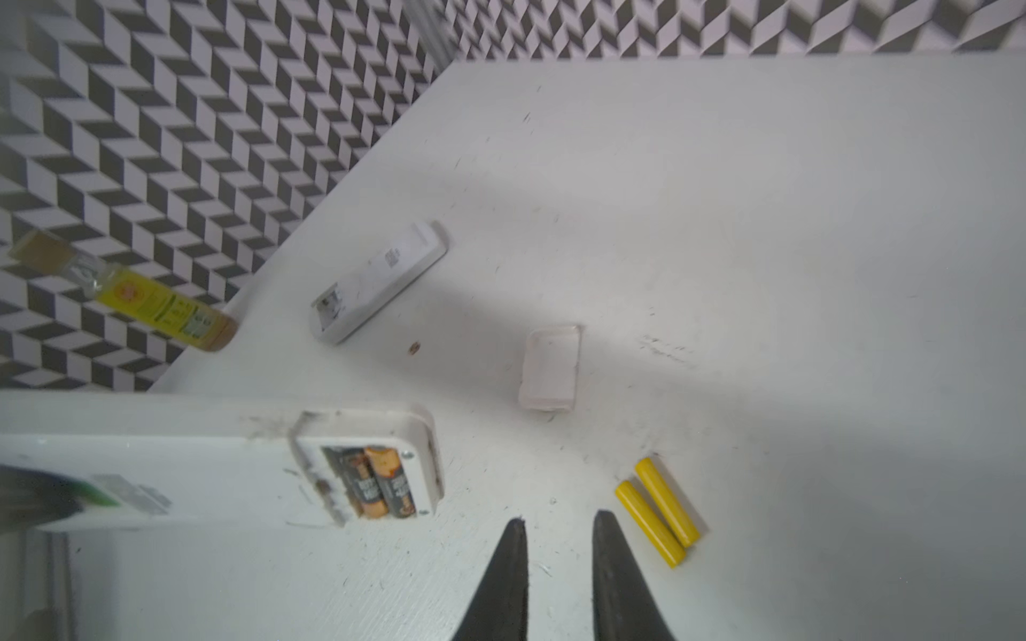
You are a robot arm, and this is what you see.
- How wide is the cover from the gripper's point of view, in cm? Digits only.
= 4.1
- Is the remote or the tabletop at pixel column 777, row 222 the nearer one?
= remote
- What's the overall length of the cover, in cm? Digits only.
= 6.1
